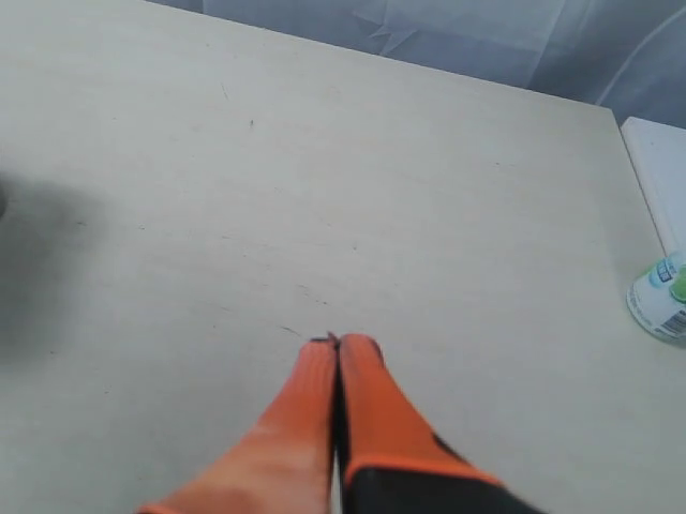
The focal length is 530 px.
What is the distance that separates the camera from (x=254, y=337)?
1.338 feet

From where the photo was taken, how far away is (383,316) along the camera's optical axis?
1.448ft

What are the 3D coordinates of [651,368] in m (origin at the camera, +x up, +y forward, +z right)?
(-0.116, 0.459, 0.267)

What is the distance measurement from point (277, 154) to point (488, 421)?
0.314m

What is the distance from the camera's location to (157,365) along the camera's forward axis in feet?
1.248

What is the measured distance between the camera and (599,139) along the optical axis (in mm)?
661

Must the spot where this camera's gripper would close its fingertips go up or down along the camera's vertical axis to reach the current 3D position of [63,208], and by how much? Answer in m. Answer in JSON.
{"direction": "up", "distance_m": 0.054}

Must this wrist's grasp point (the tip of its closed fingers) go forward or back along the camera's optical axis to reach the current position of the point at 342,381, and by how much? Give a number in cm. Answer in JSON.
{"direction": "back", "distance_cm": 2.4}

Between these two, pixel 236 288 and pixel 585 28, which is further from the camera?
pixel 585 28

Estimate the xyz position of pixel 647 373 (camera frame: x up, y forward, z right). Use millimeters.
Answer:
(-119, 456, 262)

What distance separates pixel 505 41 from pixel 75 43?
534mm

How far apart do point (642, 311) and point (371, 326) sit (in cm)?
24.7

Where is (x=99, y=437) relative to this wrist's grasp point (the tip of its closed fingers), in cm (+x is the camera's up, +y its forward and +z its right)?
(-9.9, 22.4, -15.6)

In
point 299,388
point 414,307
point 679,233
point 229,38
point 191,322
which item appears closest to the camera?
point 299,388

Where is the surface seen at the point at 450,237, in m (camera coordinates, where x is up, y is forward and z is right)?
(-0.002, 0.511, 0.106)

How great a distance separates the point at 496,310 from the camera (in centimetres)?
46.8

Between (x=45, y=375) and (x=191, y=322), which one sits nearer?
(x=45, y=375)

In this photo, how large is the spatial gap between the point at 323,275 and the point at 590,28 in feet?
1.692

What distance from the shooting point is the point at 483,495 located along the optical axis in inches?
2.47

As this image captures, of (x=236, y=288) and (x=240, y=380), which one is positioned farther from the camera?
(x=236, y=288)

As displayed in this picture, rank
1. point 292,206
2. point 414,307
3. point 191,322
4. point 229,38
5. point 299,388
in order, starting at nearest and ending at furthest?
point 299,388 < point 191,322 < point 414,307 < point 292,206 < point 229,38

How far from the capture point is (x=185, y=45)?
622mm

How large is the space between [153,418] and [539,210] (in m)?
0.418

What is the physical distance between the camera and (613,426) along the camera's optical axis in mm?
419

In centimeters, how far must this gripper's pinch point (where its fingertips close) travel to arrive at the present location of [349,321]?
31.5

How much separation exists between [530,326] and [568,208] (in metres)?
0.170

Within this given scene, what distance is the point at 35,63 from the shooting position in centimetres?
55.3
